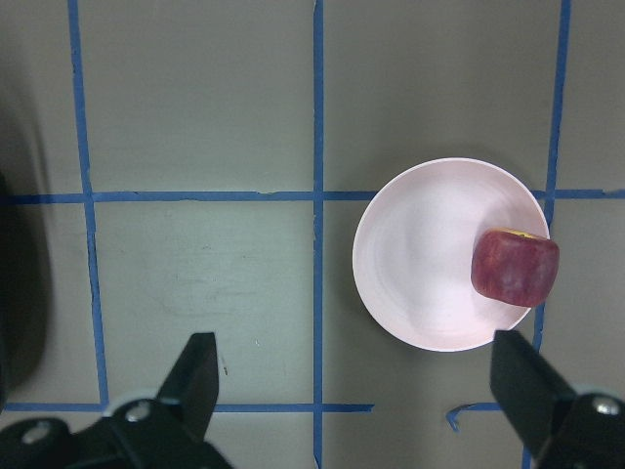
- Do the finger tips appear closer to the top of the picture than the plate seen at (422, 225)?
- No.
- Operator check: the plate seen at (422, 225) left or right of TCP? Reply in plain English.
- For the plate, it's right.
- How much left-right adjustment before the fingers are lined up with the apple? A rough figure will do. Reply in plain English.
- For the apple: 0.16m right.
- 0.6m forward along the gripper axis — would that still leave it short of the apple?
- No.
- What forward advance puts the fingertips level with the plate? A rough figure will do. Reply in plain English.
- I'd say 0.31m.
